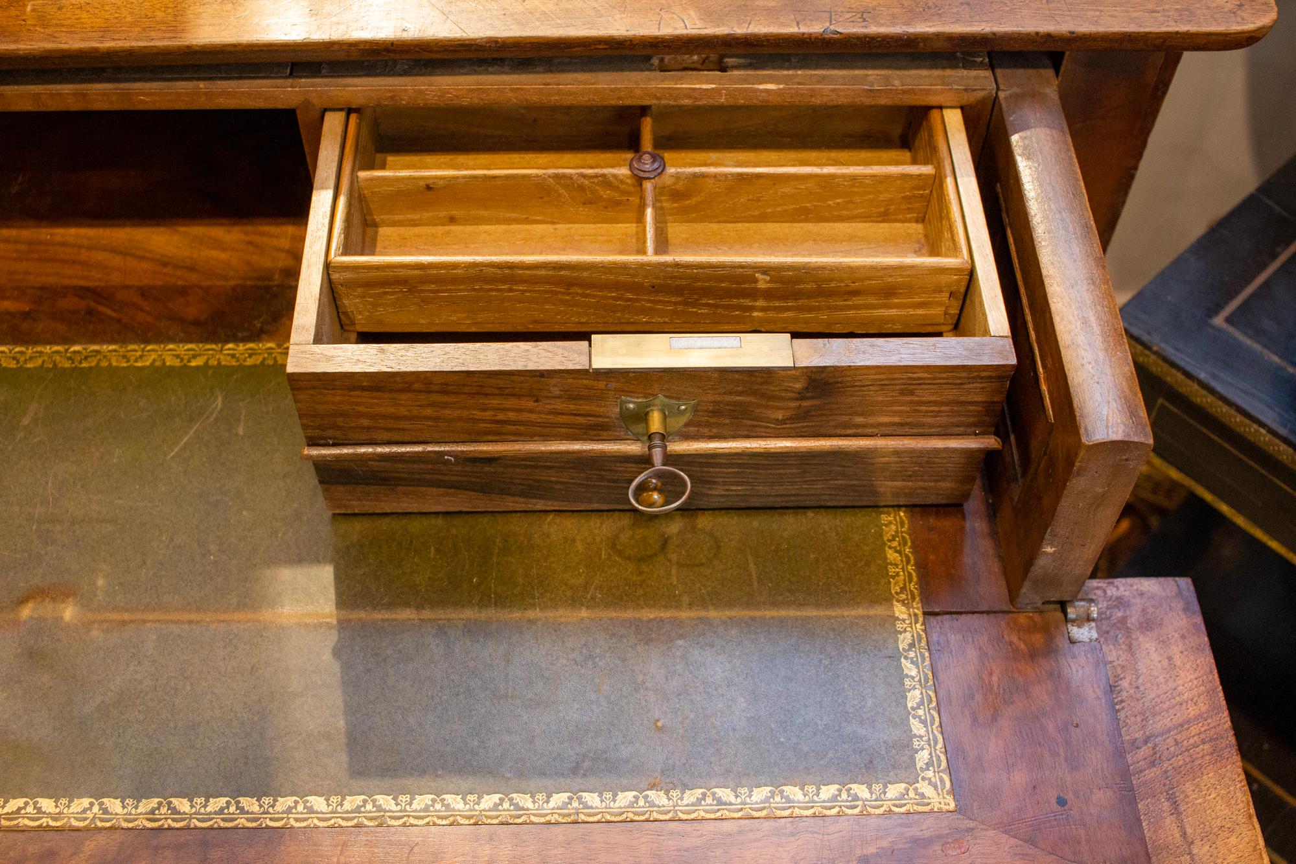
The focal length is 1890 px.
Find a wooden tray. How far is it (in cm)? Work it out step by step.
Location: (650, 235)
Edge pixels: (334, 220), (961, 220)
Size in the image = 961 - 334 = 627 px
Real size ≈ 26.3 cm
Distance from the camera = focal length · real size / size in the image = 1890 · 26.3 / 627 = 79.3 cm
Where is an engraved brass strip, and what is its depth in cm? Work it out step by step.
Location: (691, 352)
Edge pixels: (590, 352), (789, 349)
Size in the image = √((789 - 590)² + (352 - 349)²) = 199 px
Real size ≈ 7.5 cm
Distance from the camera = focal length · real size / size in the image = 1890 · 7.5 / 199 = 71.2 cm
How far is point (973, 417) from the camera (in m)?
0.74
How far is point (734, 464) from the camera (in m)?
0.76
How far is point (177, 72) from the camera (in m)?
0.77
